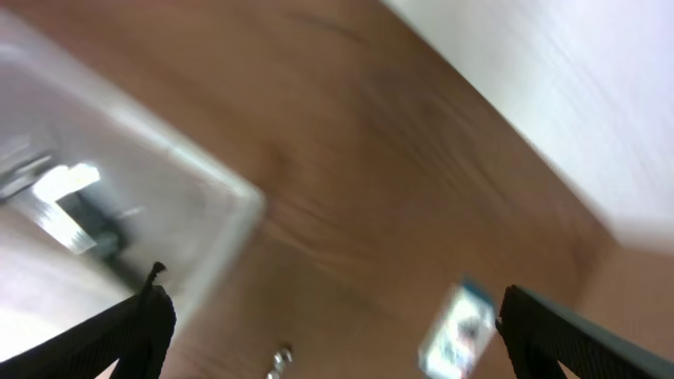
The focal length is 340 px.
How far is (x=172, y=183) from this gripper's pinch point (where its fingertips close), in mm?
344

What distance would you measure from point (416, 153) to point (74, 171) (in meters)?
0.414

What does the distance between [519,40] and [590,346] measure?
41.9 centimetres

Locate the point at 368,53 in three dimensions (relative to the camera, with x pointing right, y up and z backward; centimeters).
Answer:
(4.6, 18.2, -45.9)

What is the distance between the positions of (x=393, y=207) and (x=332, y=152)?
0.119m

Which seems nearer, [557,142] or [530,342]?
[530,342]

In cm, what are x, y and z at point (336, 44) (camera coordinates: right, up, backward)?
(0.3, 18.6, -44.3)

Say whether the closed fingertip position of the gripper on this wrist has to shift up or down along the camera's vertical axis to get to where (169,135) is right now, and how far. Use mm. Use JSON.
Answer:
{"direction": "up", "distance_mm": 94}

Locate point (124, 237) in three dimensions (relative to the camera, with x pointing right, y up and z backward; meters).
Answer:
(-0.228, -0.054, -0.369)

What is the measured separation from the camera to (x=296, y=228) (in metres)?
0.435

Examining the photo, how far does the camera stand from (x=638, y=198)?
528 millimetres

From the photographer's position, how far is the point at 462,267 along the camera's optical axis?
526 mm

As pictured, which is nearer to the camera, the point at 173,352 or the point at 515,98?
the point at 173,352

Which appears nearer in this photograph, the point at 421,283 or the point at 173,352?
the point at 173,352

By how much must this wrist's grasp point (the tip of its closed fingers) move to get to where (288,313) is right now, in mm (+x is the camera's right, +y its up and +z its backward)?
(-58, -125, -341)

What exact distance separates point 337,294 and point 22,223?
35.4 cm

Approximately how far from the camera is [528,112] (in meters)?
0.496

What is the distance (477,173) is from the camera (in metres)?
0.529

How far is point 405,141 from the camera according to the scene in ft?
1.587

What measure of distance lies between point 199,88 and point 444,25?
1.044ft

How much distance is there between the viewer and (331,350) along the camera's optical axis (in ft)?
1.499

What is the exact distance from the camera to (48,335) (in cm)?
35.0

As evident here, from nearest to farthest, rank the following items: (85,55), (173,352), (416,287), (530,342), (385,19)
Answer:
(530,342) < (85,55) < (173,352) < (385,19) < (416,287)

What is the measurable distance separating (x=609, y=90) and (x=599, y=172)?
194mm

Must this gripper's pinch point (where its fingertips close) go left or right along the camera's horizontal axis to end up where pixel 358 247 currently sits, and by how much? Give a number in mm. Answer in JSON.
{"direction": "right", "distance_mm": 34}

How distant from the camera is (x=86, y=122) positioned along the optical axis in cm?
35.4

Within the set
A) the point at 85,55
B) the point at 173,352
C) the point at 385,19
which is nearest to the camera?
the point at 85,55
